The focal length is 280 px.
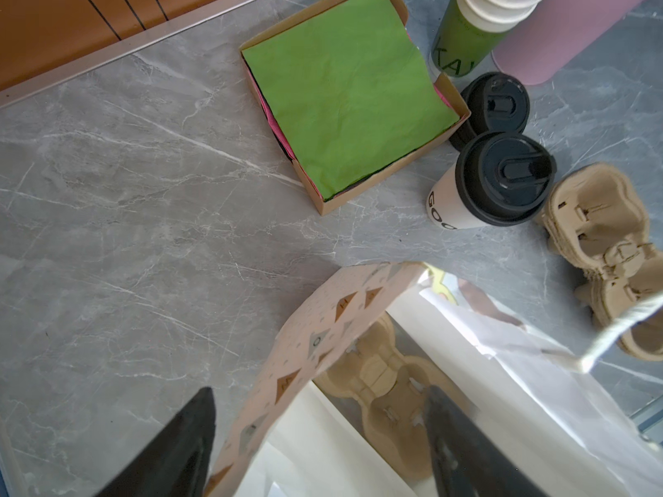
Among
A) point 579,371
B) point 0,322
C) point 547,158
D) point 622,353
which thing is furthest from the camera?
point 622,353

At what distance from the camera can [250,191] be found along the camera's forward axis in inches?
14.27

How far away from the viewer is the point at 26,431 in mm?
314

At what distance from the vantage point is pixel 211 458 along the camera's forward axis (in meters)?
0.33

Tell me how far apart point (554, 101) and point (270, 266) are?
1.515ft

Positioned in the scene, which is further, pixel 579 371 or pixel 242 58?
pixel 242 58

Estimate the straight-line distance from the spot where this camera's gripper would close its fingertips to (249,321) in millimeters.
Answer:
273

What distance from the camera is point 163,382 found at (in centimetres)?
33.1

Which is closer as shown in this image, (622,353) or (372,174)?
(372,174)

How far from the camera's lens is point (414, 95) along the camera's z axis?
0.34 meters

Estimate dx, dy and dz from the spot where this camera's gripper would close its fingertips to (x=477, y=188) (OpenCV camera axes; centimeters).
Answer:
(13.8, -10.1, 16.6)

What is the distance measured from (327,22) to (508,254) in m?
0.36

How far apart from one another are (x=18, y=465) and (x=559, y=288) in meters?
0.69

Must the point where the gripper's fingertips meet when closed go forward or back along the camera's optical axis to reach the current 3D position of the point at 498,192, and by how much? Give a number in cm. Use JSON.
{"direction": "forward", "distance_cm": 16.3}

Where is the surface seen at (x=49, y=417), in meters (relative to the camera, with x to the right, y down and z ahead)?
(-0.331, 0.186, 0.317)

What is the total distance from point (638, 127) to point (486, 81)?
0.27 m

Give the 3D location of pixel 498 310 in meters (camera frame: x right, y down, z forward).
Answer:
(0.062, 0.022, 0.106)

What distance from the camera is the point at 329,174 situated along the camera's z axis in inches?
12.56

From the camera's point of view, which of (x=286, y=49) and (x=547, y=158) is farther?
(x=286, y=49)

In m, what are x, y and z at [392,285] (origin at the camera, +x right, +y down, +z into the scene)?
(0.023, 0.013, 0.107)

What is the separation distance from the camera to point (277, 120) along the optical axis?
0.32 m

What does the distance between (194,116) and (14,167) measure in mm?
232

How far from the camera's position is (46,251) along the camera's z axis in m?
0.33

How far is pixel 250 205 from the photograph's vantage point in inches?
14.20

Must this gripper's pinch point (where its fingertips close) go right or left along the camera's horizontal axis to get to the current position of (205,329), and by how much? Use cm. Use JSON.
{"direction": "left", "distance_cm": 15.4}

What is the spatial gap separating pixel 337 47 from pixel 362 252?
9.47 inches

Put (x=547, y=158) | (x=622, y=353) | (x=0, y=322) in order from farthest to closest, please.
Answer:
(x=622, y=353) → (x=0, y=322) → (x=547, y=158)
